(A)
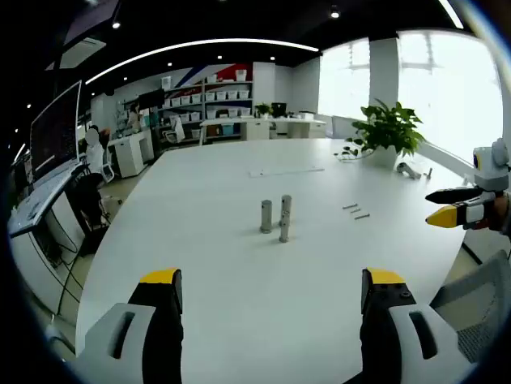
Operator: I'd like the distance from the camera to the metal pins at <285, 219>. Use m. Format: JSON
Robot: {"answer_m": 0.32}
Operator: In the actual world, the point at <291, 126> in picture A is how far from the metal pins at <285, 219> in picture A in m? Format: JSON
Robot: {"answer_m": 3.94}
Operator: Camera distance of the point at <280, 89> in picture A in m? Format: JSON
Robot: {"answer_m": 5.04}
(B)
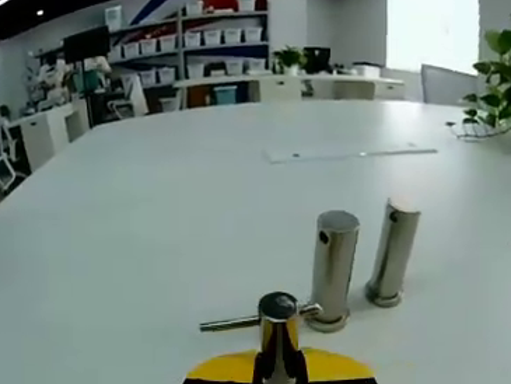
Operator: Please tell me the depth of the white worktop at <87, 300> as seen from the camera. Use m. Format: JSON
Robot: {"answer_m": 0.17}
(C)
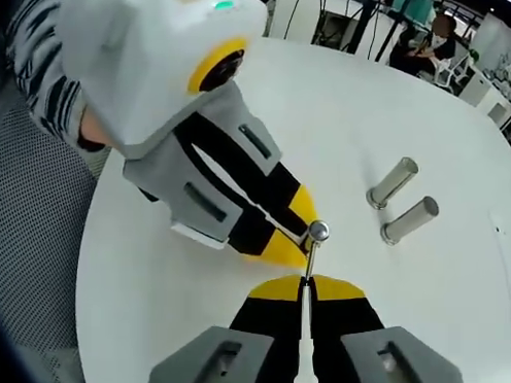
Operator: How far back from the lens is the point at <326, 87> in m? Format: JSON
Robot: {"answer_m": 0.31}
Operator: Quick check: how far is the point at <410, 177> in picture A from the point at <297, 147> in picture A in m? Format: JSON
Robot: {"answer_m": 0.66}
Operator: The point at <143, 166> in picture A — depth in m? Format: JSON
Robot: {"answer_m": 3.13}
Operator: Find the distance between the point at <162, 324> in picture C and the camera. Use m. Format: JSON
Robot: {"answer_m": 0.14}
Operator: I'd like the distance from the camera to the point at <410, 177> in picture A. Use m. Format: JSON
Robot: {"answer_m": 0.60}
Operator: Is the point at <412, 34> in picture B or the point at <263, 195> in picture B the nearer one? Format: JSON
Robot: {"answer": "point at <263, 195> in picture B"}
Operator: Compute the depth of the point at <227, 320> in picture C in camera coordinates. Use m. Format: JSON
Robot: {"answer_m": 0.14}
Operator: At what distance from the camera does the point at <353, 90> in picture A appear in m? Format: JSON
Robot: {"answer_m": 2.69}
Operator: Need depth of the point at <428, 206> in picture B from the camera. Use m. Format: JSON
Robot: {"answer_m": 0.27}
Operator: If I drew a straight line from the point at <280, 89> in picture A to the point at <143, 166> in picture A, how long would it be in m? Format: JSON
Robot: {"answer_m": 4.76}
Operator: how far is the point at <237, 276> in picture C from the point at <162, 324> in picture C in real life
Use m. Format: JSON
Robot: {"answer_m": 0.08}
